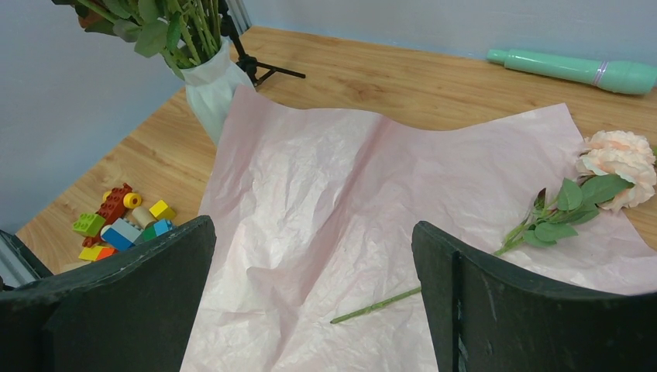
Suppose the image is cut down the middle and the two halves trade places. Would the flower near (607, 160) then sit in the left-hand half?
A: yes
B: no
A
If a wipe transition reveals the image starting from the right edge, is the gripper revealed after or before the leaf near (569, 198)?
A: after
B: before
A
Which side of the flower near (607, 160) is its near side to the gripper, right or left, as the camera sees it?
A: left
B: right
A
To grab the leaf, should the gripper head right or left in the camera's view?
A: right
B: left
A
